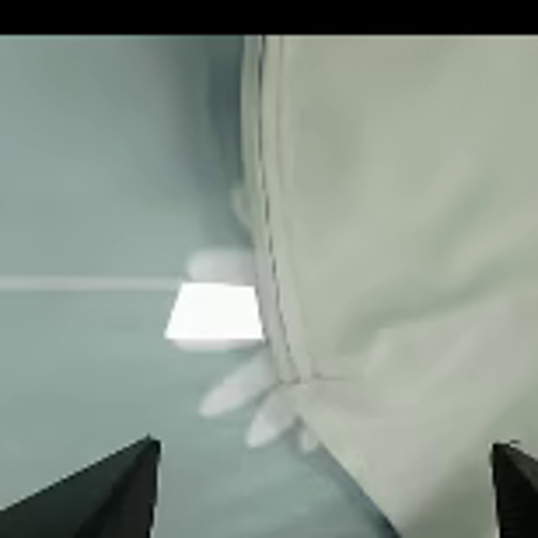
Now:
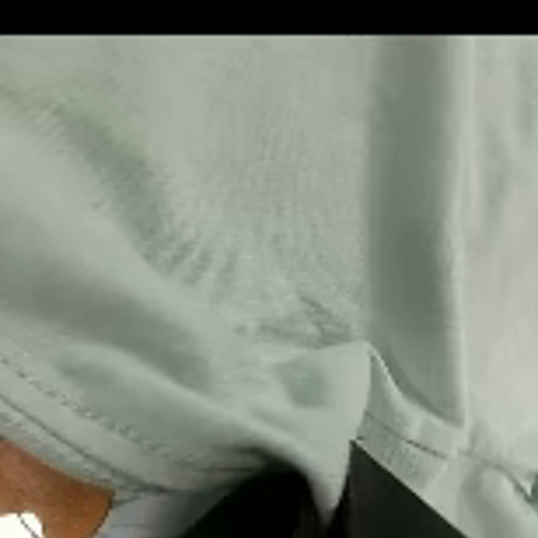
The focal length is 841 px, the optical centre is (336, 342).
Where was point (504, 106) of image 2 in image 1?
out of view
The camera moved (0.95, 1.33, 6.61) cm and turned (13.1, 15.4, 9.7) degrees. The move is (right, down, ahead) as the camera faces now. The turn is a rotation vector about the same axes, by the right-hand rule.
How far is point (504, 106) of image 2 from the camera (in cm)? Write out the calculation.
Match in image 1: out of view, so can't triangulate
Depth ≈ 23.8 cm
